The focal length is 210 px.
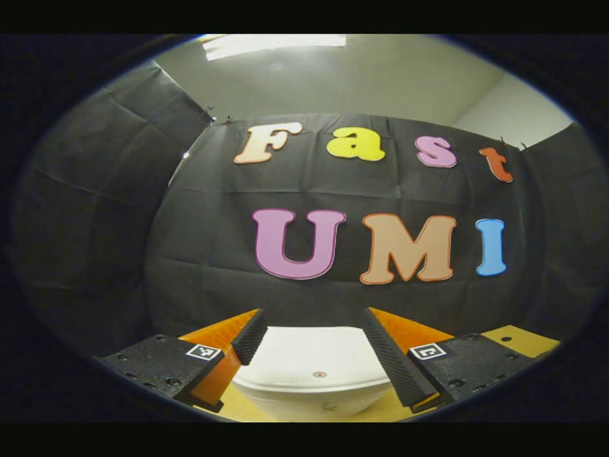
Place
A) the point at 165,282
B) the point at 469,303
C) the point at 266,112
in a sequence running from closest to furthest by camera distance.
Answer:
the point at 469,303, the point at 165,282, the point at 266,112

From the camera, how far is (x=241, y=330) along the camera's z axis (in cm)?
10.7

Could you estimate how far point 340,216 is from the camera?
660 millimetres

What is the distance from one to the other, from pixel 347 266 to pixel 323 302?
0.523ft

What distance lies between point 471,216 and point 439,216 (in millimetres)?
155

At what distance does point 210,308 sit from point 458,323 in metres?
0.957

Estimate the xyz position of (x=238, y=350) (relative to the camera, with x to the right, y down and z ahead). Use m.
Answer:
(-0.038, 0.077, 0.087)

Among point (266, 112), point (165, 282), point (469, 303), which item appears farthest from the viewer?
point (266, 112)

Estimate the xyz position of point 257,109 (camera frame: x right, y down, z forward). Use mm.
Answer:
(-340, -944, 1144)

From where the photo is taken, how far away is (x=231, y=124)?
0.872 m

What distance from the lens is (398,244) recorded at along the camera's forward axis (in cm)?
60.4

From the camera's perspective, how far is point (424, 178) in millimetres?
627

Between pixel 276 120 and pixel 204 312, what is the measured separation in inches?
39.74

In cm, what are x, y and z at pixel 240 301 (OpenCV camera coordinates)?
(-23.3, 29.2, 64.4)

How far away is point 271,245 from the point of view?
679mm

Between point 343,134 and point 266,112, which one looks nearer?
point 343,134

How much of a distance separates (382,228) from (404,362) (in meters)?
0.605

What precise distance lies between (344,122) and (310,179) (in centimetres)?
37.6

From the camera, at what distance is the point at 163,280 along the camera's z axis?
647mm

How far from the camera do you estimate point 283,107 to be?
113.9 centimetres

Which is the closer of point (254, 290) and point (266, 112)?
point (254, 290)

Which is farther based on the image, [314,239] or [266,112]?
[266,112]

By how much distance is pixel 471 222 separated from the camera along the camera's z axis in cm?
54.8
